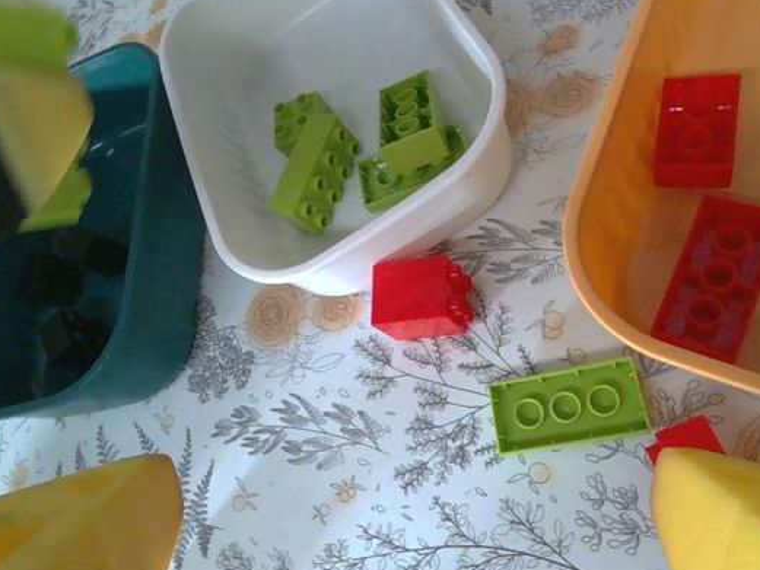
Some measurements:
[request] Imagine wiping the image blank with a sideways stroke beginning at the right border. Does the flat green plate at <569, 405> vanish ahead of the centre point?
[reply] Yes.
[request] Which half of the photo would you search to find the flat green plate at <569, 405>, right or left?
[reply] Right.
